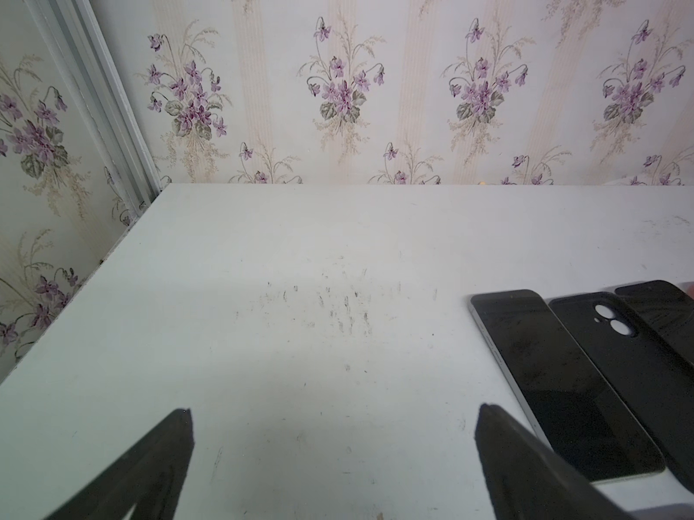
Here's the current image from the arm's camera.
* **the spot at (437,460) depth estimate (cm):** 20
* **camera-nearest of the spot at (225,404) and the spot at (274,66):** spot at (225,404)
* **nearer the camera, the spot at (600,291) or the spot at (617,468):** spot at (617,468)
